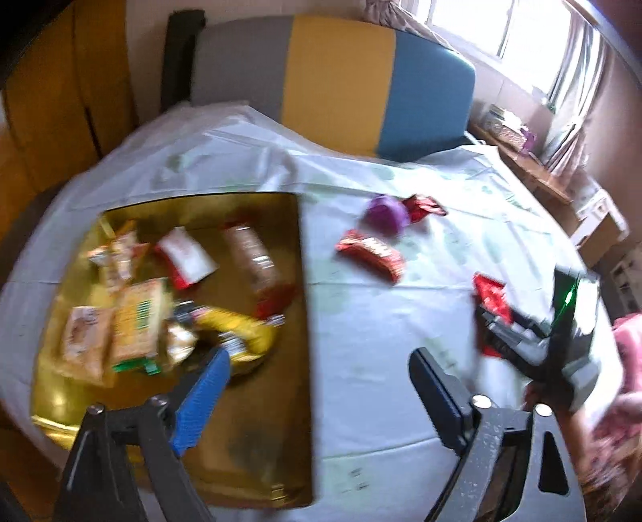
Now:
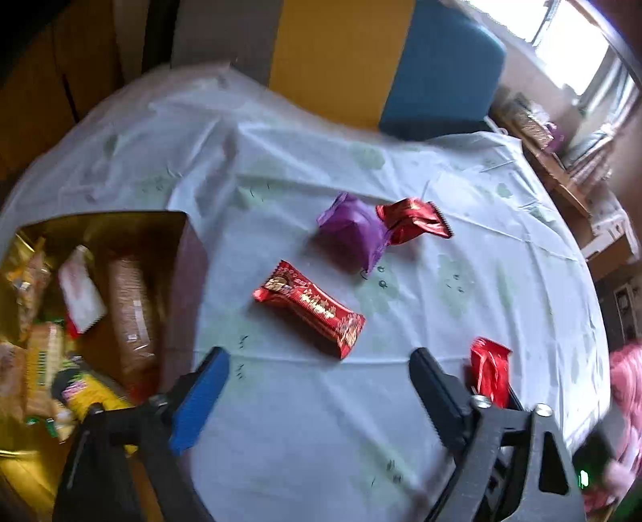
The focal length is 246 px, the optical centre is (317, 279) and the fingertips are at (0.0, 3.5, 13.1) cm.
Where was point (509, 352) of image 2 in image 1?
[503, 286]
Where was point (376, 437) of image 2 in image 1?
[428, 331]
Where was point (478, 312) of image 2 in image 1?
[476, 262]
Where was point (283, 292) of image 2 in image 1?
[355, 243]
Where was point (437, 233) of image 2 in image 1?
[438, 213]
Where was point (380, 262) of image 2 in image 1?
[405, 232]
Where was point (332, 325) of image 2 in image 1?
[388, 260]
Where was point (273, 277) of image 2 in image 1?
[345, 237]
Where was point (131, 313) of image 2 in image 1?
[256, 255]
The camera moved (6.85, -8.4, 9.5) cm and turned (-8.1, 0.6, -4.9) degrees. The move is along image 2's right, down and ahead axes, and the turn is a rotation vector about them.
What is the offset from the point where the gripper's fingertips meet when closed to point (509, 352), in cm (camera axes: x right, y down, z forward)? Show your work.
In image 1: (503, 286)
Lens distortion: too large to triangulate
Depth ≈ 18.5 cm
Right of the camera ≈ 19.3 cm
Down from the camera ≈ 7.3 cm
From the fingertips = (right, down, depth) - fingertips = (19.3, 7.3, 18.5) - (0.0, 3.5, 13.1) = (19.3, 3.8, 5.4) cm
Is that point where the fingertips would close? no
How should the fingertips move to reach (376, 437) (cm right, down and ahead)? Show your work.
In image 1: (428, 331)
Lens distortion: too large to triangulate
Depth ≈ 15.1 cm
Right of the camera ≈ 4.3 cm
Down from the camera ≈ 11.6 cm
From the fingertips = (right, down, depth) - fingertips = (4.3, 11.6, 15.1) - (0.0, 3.5, 13.1) = (4.3, 8.1, 2.0) cm
Is that point where the fingertips would close? no
